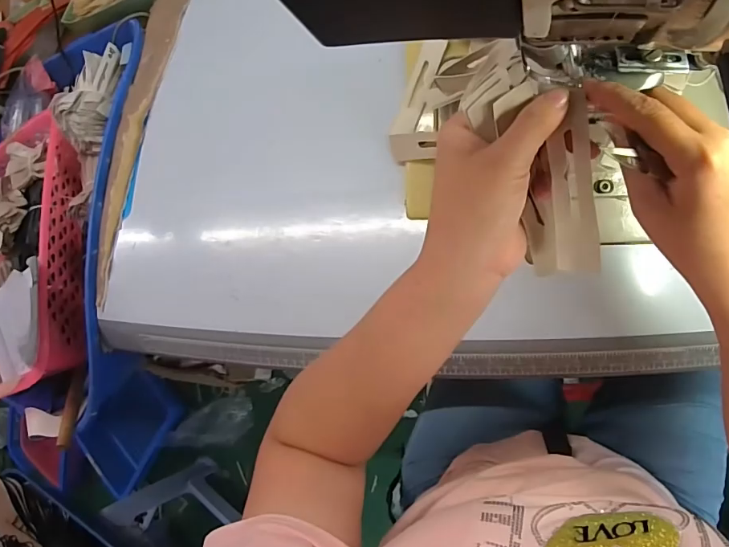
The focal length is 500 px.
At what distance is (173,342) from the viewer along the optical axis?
0.53 meters

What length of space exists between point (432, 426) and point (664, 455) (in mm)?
272

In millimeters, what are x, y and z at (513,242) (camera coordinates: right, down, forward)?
(77, -16, 248)

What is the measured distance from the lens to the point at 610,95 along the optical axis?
20.9 centimetres

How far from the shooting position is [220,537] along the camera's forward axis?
28.3 centimetres

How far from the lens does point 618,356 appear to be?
0.38m

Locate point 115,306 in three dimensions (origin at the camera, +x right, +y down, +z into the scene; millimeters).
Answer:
(-312, 44, 557)

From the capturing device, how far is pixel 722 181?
0.578 ft

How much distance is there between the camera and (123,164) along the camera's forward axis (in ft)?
1.90

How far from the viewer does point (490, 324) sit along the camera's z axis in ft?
1.32

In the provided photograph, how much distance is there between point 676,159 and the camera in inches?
7.39

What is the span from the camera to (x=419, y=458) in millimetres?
563

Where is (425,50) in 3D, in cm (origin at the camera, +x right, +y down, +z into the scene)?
(5.3, -21.2, 43.5)
